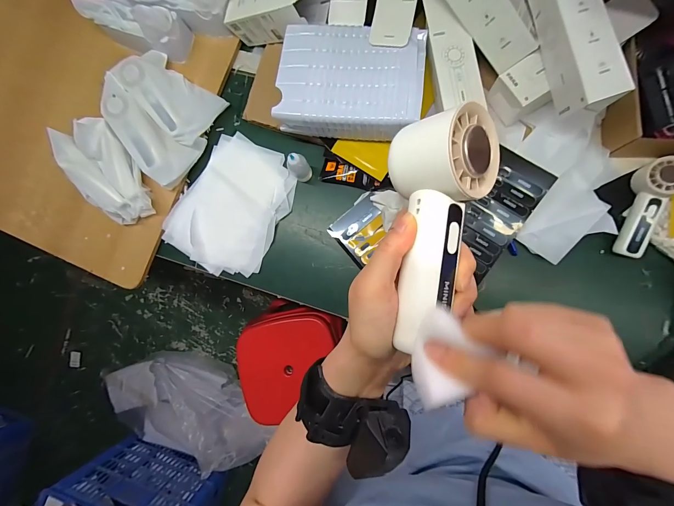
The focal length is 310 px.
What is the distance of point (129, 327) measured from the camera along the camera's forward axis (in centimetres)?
134.4

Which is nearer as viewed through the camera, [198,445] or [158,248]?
[158,248]

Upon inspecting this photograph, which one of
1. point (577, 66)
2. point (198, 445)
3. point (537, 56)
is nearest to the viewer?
point (577, 66)

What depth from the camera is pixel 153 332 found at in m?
1.354

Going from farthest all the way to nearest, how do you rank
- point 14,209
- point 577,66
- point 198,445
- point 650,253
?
point 198,445, point 14,209, point 650,253, point 577,66

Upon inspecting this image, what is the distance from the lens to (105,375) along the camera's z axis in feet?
4.299

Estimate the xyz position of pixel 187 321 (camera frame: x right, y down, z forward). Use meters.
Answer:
(-0.646, 0.296, 1.325)

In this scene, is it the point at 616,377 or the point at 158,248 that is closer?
the point at 616,377

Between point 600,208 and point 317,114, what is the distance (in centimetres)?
49.2

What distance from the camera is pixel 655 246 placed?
20.15 inches

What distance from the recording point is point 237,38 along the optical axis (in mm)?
613

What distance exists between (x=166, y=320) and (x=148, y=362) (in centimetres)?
20.9

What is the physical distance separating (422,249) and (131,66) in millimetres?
674

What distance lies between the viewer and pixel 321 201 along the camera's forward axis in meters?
0.591

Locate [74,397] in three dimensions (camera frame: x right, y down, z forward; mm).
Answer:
(-1180, 647, 1374)

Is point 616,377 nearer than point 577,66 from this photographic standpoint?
Yes

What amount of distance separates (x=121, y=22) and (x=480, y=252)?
79.2 cm

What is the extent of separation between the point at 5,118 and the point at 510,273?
103.3 centimetres

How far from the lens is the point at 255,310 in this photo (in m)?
1.311

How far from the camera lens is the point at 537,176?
0.515 m

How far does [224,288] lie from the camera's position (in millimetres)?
1309

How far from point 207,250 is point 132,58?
384mm

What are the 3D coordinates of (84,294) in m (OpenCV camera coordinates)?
(-1.115, 0.183, 1.350)
